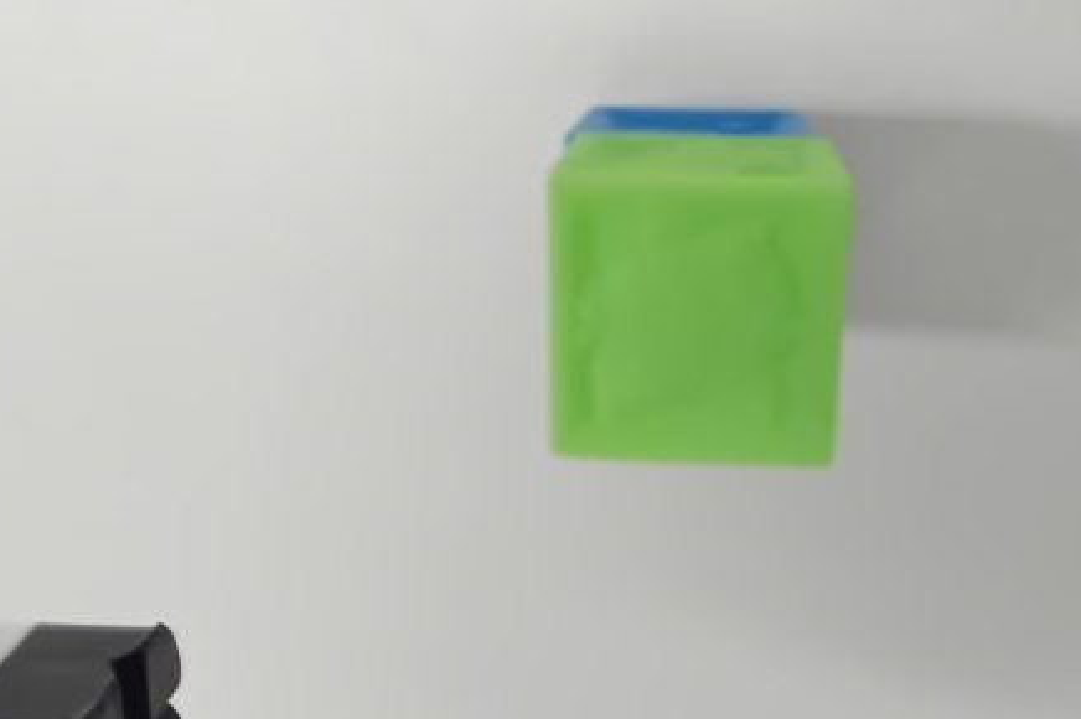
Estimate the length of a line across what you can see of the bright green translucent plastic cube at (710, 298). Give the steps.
Actual size ~ 5.2 cm
Edges: (554, 295), (844, 301)
Size in the image = sqrt((844 - 554)**2 + (301 - 295)**2) = 290 px
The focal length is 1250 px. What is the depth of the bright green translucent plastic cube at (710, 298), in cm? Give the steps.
Distance = focal length * actual size / size in the image = 1250 * 5.2 / 290 = 22.4 cm
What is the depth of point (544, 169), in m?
0.327
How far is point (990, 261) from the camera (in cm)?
33.2
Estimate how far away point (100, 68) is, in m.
0.320
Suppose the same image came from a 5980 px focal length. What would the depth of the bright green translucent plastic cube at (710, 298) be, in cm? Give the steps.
Distance = focal length * actual size / size in the image = 5980 * 5.2 / 290 = 107.2 cm
